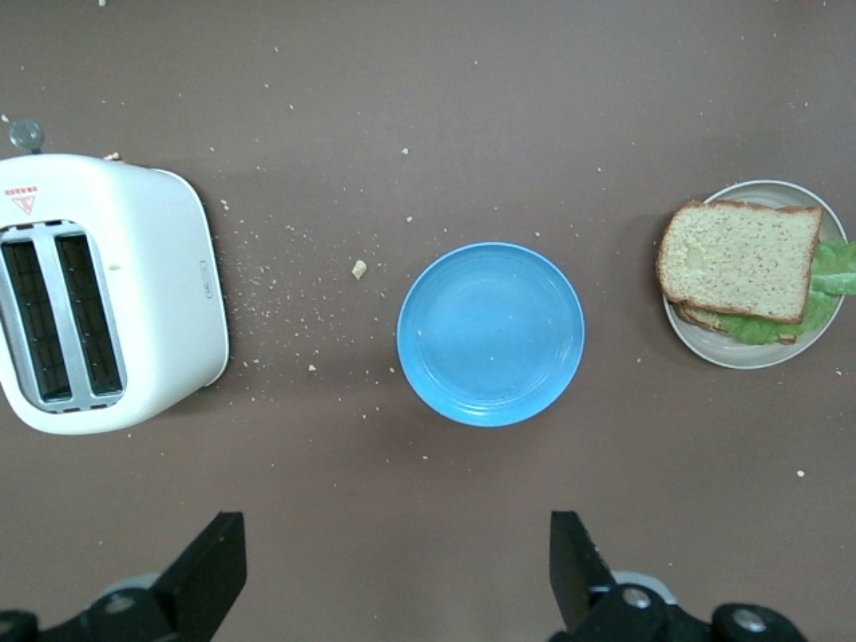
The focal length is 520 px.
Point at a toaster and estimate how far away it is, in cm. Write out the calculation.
Position in the image: (114, 313)
Edge pixels: (114, 162), (114, 430)
Apparent span = 430 − 162 = 268 px
True span ≈ 21.4 cm
Depth = focal length × true span / apparent span = 520 × 21.4 / 268 = 41.5 cm
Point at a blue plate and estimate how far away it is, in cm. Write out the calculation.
Position in the image: (491, 328)
Edge pixels: (397, 334), (583, 334)
Apparent span = 583 − 397 = 186 px
True span ≈ 19.7 cm
Depth = focal length × true span / apparent span = 520 × 19.7 / 186 = 55.1 cm
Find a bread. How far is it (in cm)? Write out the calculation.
Position in the image: (736, 257)
Edge pixels: (661, 242), (809, 266)
Apparent span = √((809 − 661)² + (266 − 242)²) = 150 px
True span ≈ 14.4 cm
Depth = focal length × true span / apparent span = 520 × 14.4 / 150 = 49.9 cm
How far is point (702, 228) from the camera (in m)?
0.518
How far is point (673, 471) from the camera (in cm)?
59.8
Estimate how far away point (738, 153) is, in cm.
54.0
